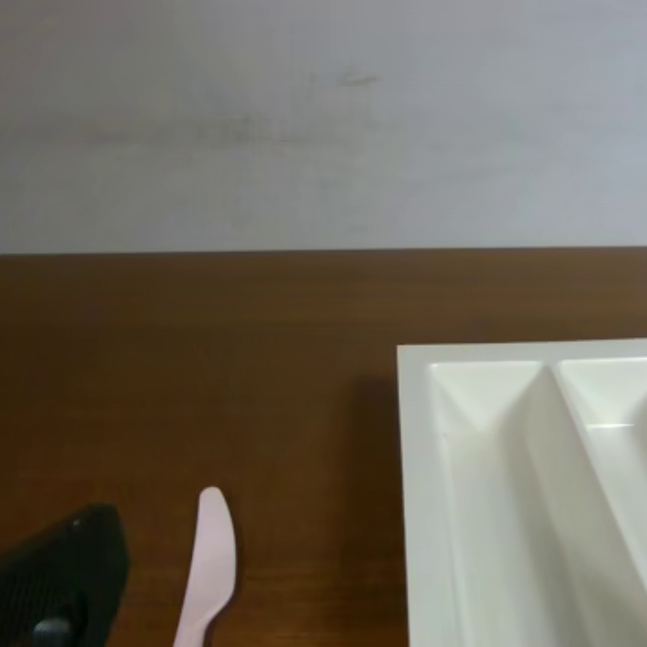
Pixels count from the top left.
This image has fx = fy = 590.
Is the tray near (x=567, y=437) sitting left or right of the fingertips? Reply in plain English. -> The answer is right.
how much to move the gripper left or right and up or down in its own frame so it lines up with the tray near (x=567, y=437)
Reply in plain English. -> It's 8.7 centimeters right and 12.1 centimeters down in the gripper's frame.
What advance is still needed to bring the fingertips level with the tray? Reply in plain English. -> It's 18.6 centimeters.
